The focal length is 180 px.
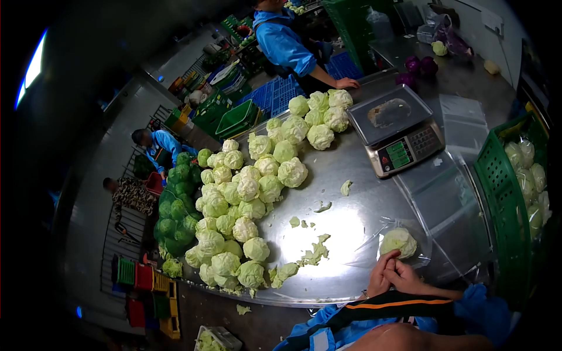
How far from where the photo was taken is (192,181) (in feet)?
4.720

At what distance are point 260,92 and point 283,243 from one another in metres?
3.718

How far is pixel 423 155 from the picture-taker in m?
0.565

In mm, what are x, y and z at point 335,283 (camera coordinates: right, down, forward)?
(181, 428, 564)

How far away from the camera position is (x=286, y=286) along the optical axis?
65.5 centimetres

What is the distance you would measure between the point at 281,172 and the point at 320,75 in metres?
0.634

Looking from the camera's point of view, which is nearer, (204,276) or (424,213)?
(424,213)

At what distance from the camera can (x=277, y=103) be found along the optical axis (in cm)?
293.9

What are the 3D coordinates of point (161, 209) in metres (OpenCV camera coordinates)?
(-0.994, 0.312, 1.151)

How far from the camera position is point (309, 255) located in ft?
2.213

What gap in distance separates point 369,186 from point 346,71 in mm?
2456

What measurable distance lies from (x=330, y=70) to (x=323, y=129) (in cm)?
238.1

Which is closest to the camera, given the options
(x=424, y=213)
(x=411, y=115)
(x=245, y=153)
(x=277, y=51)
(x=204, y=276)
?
(x=424, y=213)

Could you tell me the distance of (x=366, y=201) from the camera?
663mm

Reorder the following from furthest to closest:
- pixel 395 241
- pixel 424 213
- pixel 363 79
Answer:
pixel 363 79, pixel 424 213, pixel 395 241

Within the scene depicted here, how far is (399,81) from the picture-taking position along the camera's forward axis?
69.7 centimetres

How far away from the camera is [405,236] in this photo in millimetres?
429

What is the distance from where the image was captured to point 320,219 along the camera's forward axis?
73.6cm

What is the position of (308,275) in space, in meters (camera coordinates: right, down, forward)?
(0.087, 0.427, 0.634)

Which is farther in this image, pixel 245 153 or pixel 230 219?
pixel 245 153

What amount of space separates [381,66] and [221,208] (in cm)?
179.6

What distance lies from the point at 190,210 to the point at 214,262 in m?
0.627

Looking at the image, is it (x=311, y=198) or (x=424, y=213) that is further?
(x=311, y=198)
